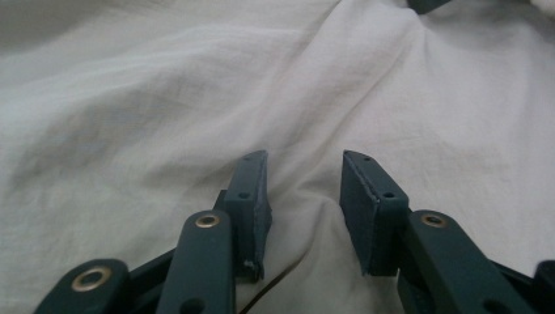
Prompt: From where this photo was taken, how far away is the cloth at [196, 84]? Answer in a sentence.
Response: The cloth at [196, 84] appears at a camera distance of 4.4 inches.

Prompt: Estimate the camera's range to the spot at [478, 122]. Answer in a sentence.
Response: As far as I can tell, the spot at [478, 122] is 5.4 inches from the camera.

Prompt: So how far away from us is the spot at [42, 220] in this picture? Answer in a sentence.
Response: The distance between the lens and the spot at [42, 220] is 3.4 inches.

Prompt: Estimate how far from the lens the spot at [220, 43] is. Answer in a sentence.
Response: The spot at [220, 43] sits 5.0 inches from the camera.

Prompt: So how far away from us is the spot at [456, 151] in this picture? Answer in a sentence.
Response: As far as I can tell, the spot at [456, 151] is 4.7 inches from the camera.

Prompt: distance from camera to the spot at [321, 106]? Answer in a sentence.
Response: The spot at [321, 106] has a depth from the camera of 4.7 inches.

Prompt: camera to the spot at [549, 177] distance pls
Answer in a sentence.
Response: The spot at [549, 177] lies at roughly 4.9 inches from the camera.

